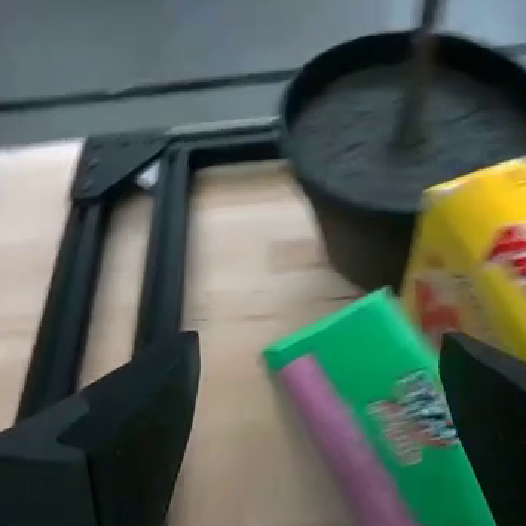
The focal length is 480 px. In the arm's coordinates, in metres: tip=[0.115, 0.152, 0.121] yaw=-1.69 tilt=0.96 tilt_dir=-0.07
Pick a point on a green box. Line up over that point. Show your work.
Green box: at (382, 416)
Going straight down, the gripper lands at: (327, 386)
Offset right in the picture ≈ 0.013 m
Offset up in the picture ≈ -0.009 m
Picture right, in the arm's axes = (cos(yaw), sin(yaw)) = (cos(-1.69), sin(-1.69)) = (-0.119, -0.993)
Picture up, in the arm's axes = (-sin(yaw), cos(yaw)) = (0.993, -0.119)
Move = offset right · picture right + offset up · picture up = 0.013 · (-0.119, -0.993) + (-0.009) · (0.993, -0.119) = (-0.010, -0.012) m
New position = tip + move = (0.115, 0.152) + (-0.010, -0.012) = (0.105, 0.140) m
Distance to move = √((-0.010)² + (-0.012)²) = 0.016 m
Lined up to begin with (within 0.02 m)? 0.016 < 0.02, so yes
